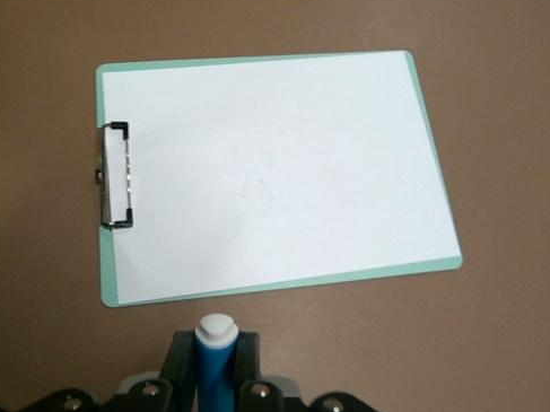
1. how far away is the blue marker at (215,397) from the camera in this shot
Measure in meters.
0.151 meters.
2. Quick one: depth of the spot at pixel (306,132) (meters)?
0.407 meters.
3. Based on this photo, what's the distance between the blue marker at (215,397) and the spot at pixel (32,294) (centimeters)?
25.1 centimeters.
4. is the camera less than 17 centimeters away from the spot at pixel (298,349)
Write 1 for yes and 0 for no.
0
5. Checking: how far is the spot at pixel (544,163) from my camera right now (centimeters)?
43.8 centimeters.
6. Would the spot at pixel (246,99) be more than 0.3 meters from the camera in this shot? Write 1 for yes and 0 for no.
1
